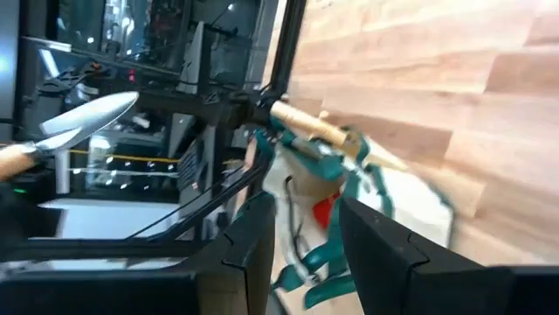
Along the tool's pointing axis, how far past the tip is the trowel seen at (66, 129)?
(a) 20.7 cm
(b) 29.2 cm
(b) 29.2 cm
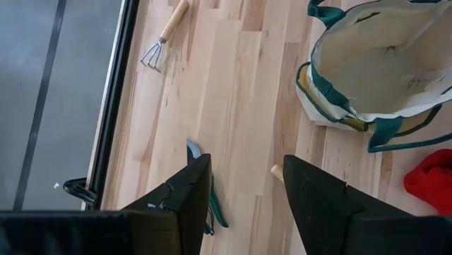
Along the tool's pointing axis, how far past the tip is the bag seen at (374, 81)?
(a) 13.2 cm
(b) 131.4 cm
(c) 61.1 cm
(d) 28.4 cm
(d) 28.4 cm
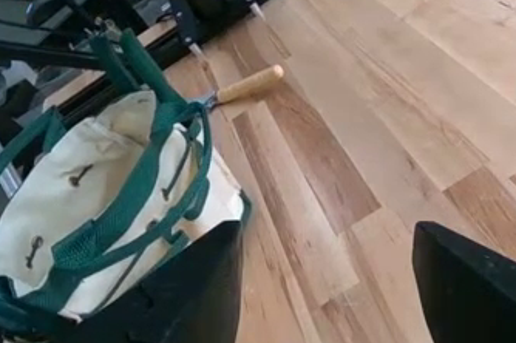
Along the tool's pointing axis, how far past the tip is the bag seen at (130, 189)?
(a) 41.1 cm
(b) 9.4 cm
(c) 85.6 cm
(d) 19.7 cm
(d) 19.7 cm
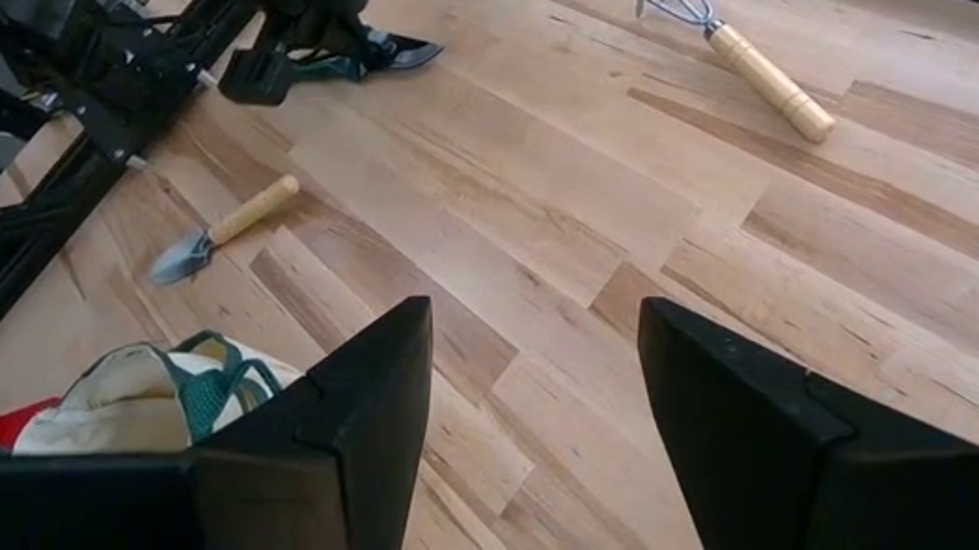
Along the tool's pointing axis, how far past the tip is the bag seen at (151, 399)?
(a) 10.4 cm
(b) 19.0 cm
(b) 19.0 cm
